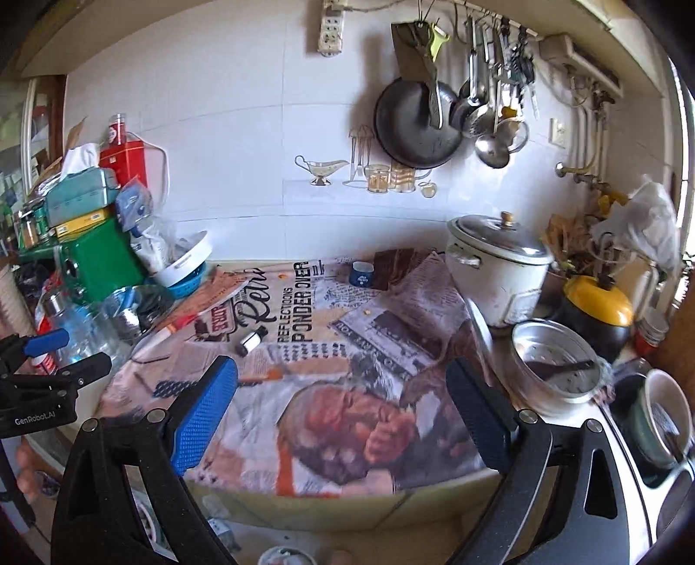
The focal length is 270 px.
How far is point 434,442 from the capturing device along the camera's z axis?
315 millimetres

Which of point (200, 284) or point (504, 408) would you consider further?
point (200, 284)

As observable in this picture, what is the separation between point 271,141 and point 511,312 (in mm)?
651

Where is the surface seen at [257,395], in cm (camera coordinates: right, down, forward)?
(-13.0, 17.1, 38.4)

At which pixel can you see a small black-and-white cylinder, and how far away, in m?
(251,341), 0.461 m

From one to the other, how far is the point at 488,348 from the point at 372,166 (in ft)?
1.573

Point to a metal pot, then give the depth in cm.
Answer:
(534, 390), 33.5 cm

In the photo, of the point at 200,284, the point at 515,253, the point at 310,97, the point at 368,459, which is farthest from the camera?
the point at 200,284

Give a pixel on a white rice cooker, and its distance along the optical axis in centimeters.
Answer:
[495,270], 42.8 centimeters

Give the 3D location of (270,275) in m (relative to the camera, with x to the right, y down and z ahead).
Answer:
(-0.191, -0.032, 0.716)

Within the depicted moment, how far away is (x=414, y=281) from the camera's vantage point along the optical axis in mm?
585

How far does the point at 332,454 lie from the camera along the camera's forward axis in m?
0.305

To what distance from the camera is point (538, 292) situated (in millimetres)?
446

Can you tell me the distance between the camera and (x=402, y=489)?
26.1cm

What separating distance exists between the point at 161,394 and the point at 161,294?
25.3 cm

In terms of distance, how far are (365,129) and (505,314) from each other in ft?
1.680

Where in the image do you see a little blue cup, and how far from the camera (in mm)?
(361, 273), 654 mm

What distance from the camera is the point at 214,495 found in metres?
0.271

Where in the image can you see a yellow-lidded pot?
[595,304]

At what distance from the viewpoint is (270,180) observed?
0.606 metres

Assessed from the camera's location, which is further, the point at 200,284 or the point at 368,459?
the point at 200,284

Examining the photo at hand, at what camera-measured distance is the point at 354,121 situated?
0.540 metres
